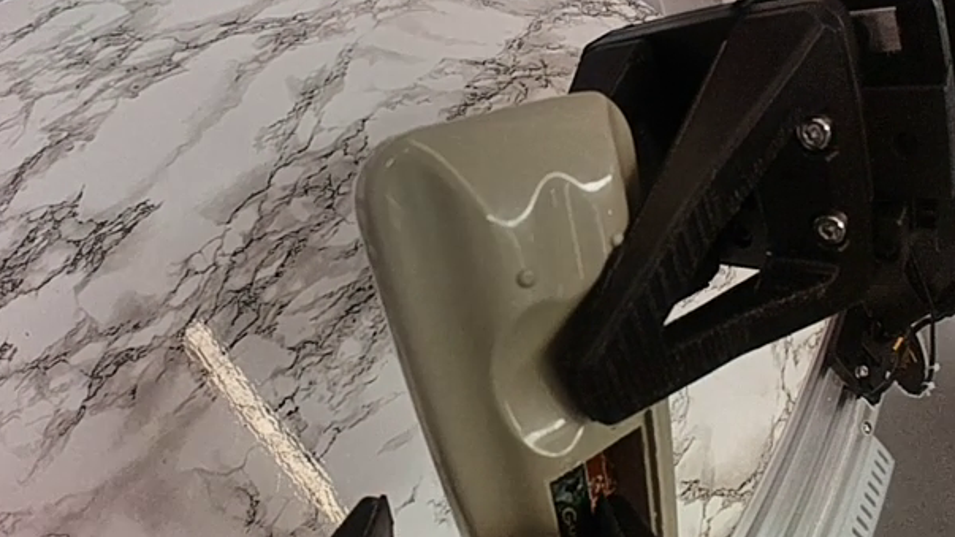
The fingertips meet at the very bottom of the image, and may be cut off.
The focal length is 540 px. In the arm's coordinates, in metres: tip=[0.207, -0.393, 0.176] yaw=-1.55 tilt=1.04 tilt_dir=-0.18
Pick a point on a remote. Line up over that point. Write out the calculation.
Remote: at (493, 265)
Going straight down, the gripper lands at: (492, 522)
Error right in the image ≈ -0.013 m
Error up in the image ≈ 0.029 m
Image right, in the arm's axes = (cos(yaw), sin(yaw)) = (cos(-1.55), sin(-1.55)) = (0.021, -1.000)
Image up, in the arm's axes = (-sin(yaw), cos(yaw)) = (1.000, 0.021)
Move = error right × image right + error up × image up = -0.013 × (0.021, -1.000) + 0.029 × (1.000, 0.021) = (0.029, 0.014) m
Target = tip + move = (0.207, -0.393) + (0.029, 0.014) = (0.236, -0.379) m
Distance to move = √(0.029² + 0.014²) = 0.032 m
Lined up already (within 0.02 m)? 0.032 ≥ 0.02, so no
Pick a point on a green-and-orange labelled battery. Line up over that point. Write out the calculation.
Green-and-orange labelled battery: at (578, 531)
Going straight down, the gripper lands at: (492, 522)
Error right in the image ≈ 0.014 m
Error up in the image ≈ -0.003 m
Image right, in the arm's axes = (cos(yaw), sin(yaw)) = (cos(-1.55), sin(-1.55)) = (0.021, -1.000)
Image up, in the arm's axes = (-sin(yaw), cos(yaw)) = (1.000, 0.021)
Move = error right × image right + error up × image up = 0.014 × (0.021, -1.000) + (-0.003) × (1.000, 0.021) = (-0.003, -0.014) m
Target = tip + move = (0.207, -0.393) + (-0.003, -0.014) = (0.204, -0.407) m
Distance to move = √((-0.003)² + (-0.014)²) = 0.014 m
Lined up already (within 0.02 m)? 0.014 < 0.02, so yes
